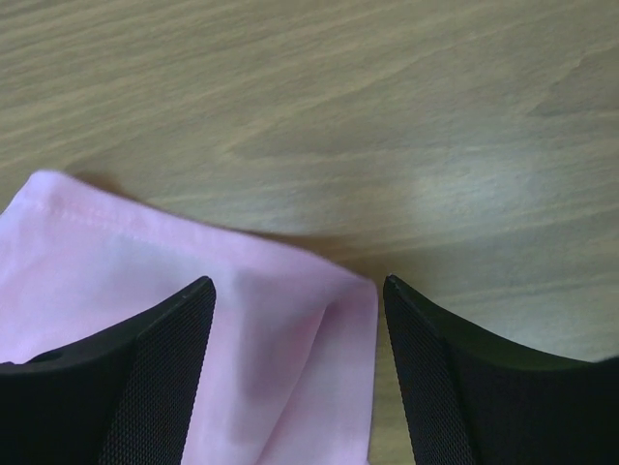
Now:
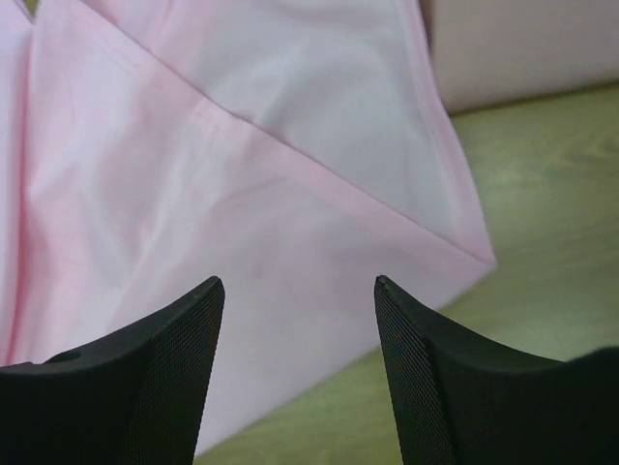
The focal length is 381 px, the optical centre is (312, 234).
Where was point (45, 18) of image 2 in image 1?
out of view
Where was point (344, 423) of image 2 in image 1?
out of view
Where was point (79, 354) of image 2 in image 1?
on the gripper
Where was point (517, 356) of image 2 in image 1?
on the gripper
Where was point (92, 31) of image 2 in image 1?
out of view
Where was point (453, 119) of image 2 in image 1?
out of view
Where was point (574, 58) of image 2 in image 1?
out of view
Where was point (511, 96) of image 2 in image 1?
out of view
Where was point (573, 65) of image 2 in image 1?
out of view
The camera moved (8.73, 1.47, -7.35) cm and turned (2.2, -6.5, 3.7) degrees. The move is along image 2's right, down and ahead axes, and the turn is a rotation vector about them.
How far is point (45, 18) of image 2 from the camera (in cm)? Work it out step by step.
Match in image 1: out of view, so can't triangulate
Depth ≈ 28.1 cm
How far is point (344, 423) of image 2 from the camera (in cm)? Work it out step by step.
Match in image 1: out of view, so can't triangulate
Depth ≈ 22.9 cm
